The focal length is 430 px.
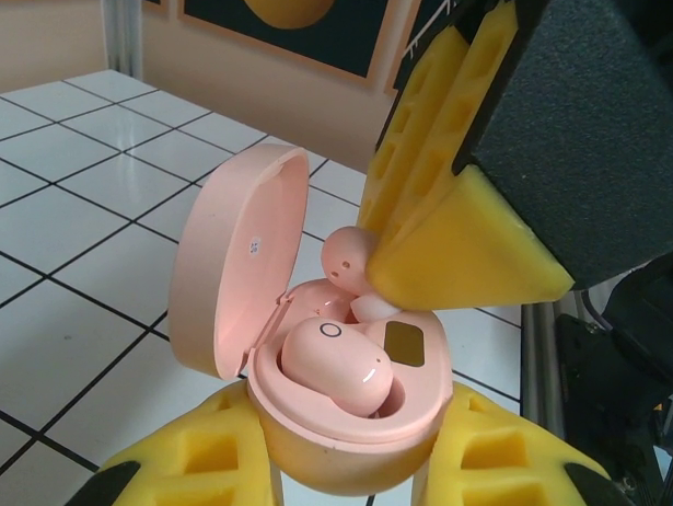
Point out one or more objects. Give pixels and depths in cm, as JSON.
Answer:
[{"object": "pink charging case", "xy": [312, 436], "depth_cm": 6.8}]

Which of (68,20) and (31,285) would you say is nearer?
(31,285)

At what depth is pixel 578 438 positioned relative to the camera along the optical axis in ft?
1.148

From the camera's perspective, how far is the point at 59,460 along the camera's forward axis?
247 mm

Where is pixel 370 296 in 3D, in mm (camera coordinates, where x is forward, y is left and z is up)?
(101, -8, -10)

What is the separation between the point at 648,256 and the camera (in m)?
0.080

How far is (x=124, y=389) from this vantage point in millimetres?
291

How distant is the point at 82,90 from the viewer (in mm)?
616

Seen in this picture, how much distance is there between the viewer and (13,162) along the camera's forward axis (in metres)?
0.449

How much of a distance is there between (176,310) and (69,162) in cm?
50.6

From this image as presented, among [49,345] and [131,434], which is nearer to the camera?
[131,434]

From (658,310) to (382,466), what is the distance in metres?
0.331

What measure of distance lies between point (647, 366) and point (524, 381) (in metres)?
0.095

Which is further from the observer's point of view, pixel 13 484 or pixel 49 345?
pixel 49 345

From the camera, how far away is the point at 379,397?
7.4cm

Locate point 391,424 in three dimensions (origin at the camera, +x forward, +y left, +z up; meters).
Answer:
(0.070, -0.009, -0.028)

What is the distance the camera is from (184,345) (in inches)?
2.64

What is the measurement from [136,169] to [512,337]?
0.453 meters
